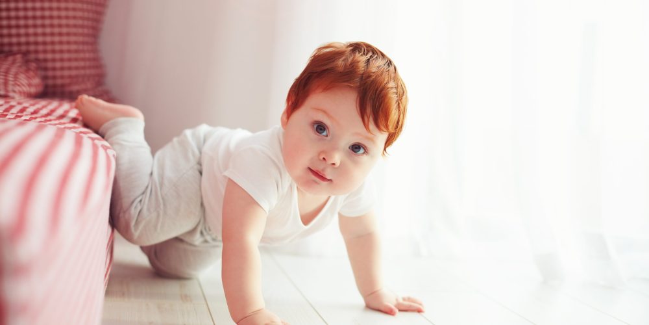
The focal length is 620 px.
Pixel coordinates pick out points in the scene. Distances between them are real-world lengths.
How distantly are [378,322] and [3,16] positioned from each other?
118 cm

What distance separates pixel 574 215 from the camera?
1493 millimetres

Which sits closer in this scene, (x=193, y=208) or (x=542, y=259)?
(x=193, y=208)

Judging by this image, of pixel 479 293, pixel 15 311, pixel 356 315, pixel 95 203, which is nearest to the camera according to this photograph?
pixel 15 311

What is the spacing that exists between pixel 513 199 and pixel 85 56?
3.93 feet

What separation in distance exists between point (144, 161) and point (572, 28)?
1.04 m

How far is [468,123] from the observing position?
1664mm

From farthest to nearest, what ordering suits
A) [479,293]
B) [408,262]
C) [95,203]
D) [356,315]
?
[408,262] → [479,293] → [356,315] → [95,203]

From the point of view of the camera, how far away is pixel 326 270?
141 centimetres

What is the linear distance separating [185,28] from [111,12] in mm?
228

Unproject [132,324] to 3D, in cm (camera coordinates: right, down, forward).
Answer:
(-29, 24, 92)

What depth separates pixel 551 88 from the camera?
1484 mm

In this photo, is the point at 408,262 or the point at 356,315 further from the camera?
the point at 408,262

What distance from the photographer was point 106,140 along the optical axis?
3.64ft

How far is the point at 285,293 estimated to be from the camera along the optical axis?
1179 millimetres

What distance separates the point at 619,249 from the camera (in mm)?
1486

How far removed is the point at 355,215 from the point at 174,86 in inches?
34.1

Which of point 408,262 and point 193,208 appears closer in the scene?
point 193,208

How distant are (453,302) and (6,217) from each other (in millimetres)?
956

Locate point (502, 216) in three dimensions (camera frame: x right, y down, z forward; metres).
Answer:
(0.49, 0.15, 1.68)

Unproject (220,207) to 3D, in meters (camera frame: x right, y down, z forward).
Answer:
(-0.18, 0.08, 1.07)

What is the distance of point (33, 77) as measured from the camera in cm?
146

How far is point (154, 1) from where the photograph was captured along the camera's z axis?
1763 mm
